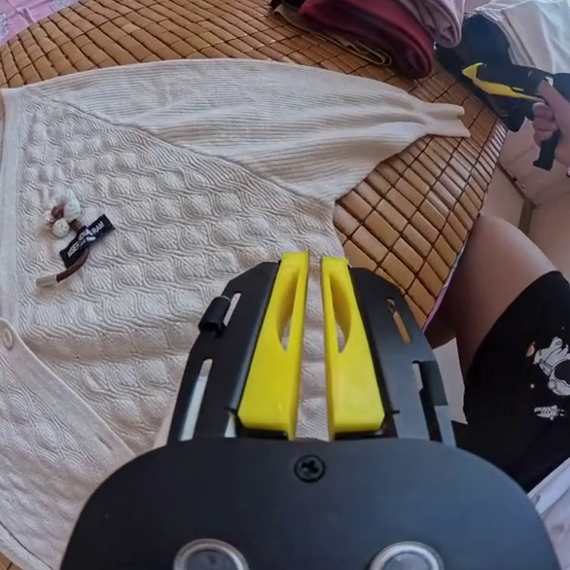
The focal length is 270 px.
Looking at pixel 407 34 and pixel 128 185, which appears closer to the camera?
pixel 128 185

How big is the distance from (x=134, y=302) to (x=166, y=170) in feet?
0.362

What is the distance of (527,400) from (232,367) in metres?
0.301

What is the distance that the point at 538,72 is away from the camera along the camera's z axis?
0.229m

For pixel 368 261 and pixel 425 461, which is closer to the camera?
pixel 425 461

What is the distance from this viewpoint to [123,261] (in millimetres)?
184

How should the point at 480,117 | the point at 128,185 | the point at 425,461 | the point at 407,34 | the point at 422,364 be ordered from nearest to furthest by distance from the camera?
the point at 425,461 → the point at 422,364 → the point at 128,185 → the point at 407,34 → the point at 480,117

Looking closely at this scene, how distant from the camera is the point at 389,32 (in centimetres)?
26.1

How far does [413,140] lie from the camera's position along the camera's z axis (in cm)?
28.5

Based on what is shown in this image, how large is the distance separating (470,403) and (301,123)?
1.249ft

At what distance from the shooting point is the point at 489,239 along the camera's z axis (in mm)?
278

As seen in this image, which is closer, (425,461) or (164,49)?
(425,461)

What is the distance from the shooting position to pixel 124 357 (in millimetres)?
172

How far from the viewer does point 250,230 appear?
0.210m

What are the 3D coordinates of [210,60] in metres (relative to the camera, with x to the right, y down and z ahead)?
(-0.096, -0.256, 0.248)

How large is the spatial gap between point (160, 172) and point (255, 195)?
85 millimetres

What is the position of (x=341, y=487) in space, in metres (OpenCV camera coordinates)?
(0.010, 0.041, 0.046)

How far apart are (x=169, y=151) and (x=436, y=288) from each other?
0.932 feet

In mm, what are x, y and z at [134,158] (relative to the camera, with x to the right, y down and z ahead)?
(-135, -106, 207)

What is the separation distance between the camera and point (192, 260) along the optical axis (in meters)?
0.195

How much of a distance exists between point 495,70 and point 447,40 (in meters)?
0.114

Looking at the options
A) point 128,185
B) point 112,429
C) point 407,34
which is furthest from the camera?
point 407,34

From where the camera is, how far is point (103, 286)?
0.177m
